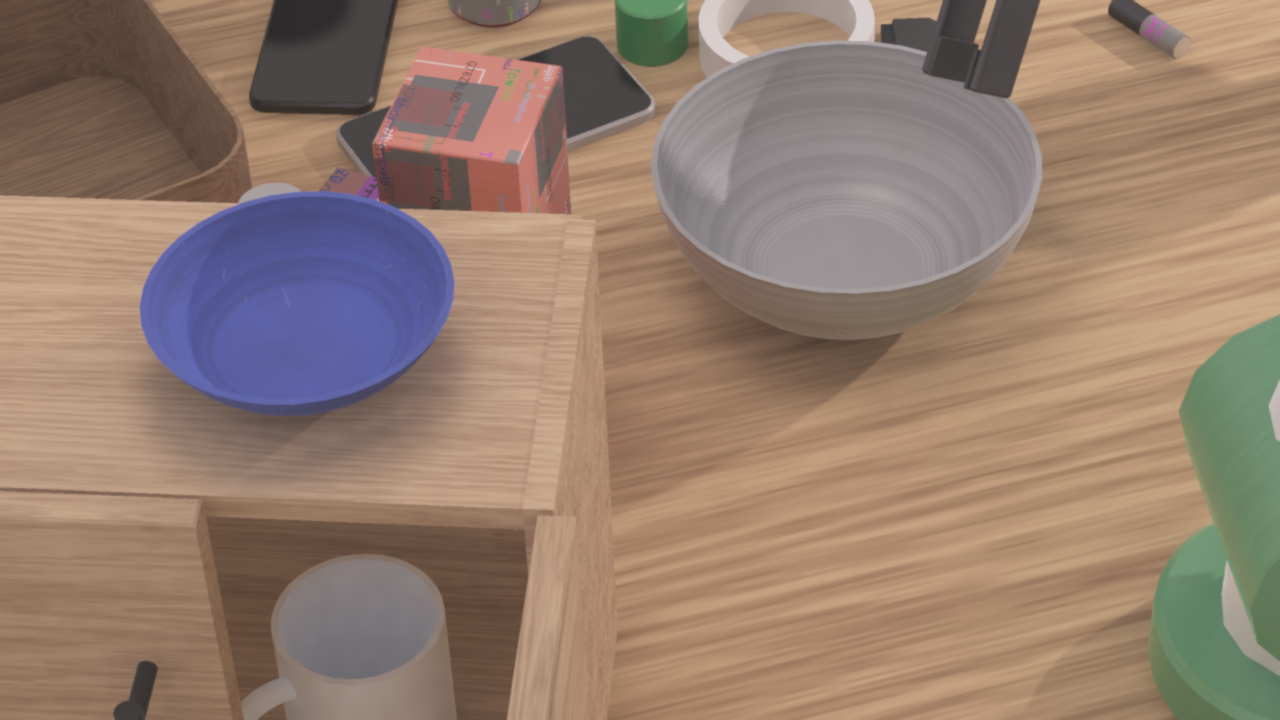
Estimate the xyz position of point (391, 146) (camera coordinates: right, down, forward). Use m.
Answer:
(-0.109, -0.093, 1.343)

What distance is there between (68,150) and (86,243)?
0.434 meters

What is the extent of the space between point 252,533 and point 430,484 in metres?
0.268

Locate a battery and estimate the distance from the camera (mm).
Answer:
[1150, 27], 1676 mm

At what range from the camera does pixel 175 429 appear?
1146 millimetres

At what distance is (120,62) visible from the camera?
5.498 ft

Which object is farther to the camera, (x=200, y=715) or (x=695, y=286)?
(x=695, y=286)

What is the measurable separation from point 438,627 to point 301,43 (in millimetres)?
531

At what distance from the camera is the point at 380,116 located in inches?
64.87

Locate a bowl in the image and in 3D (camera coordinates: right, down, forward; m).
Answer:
(844, 187), at (0.106, -0.089, 1.592)

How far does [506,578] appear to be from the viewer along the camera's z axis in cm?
137.6

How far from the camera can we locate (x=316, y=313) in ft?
3.882

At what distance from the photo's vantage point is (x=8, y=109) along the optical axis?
167.0 cm

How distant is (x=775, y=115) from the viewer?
62.42 inches

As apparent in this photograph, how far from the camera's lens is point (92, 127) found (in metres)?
1.657

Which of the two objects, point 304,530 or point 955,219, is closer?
point 304,530

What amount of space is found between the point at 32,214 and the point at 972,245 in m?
0.514

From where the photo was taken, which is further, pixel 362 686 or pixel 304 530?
pixel 304 530

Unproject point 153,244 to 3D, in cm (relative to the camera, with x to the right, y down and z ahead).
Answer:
(-19.3, -4.6, 122.1)
